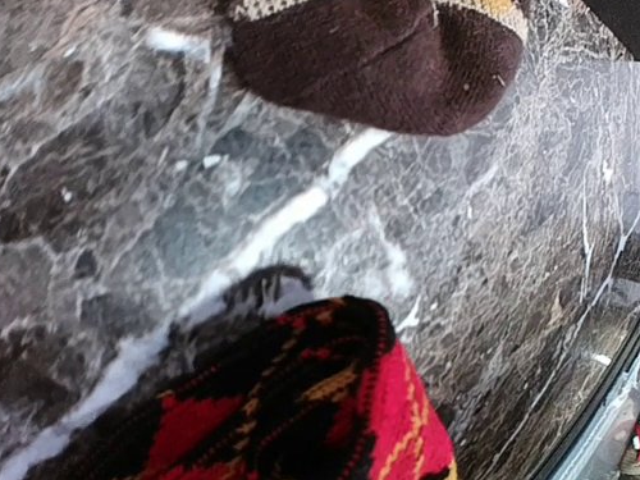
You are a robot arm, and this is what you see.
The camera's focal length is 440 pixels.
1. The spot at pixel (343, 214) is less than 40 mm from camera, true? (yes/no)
No.
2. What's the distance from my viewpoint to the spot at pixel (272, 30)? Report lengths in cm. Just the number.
6.5
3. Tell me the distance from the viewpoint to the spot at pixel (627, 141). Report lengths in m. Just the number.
0.211
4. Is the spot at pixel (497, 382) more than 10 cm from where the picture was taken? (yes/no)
Yes.
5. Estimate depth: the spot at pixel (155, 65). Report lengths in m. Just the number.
0.064
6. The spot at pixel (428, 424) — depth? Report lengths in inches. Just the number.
3.2
